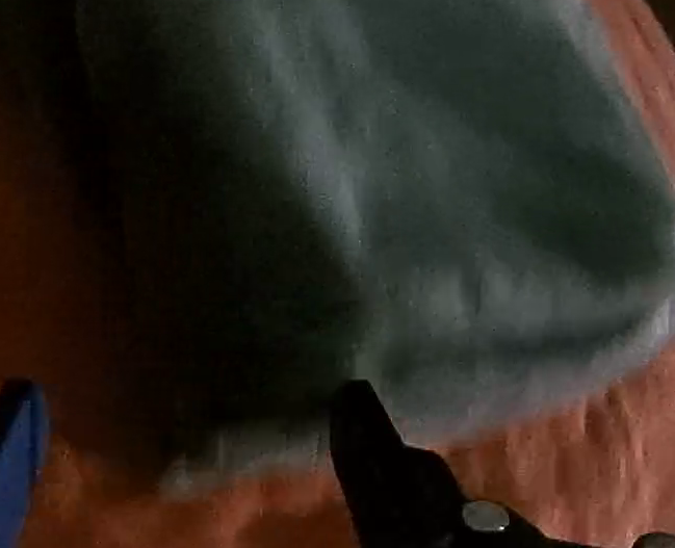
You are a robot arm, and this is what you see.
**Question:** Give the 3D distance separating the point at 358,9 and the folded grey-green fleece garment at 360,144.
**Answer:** 0.062m

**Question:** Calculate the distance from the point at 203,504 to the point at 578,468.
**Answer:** 0.179m

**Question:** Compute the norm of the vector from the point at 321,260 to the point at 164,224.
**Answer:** 0.042m

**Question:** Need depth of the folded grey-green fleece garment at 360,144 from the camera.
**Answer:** 0.179m

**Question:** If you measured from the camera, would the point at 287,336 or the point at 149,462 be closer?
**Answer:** the point at 287,336

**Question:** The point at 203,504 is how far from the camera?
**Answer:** 0.174m

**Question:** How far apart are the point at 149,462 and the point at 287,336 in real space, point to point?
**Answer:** 0.063m

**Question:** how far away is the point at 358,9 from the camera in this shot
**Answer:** 0.209m

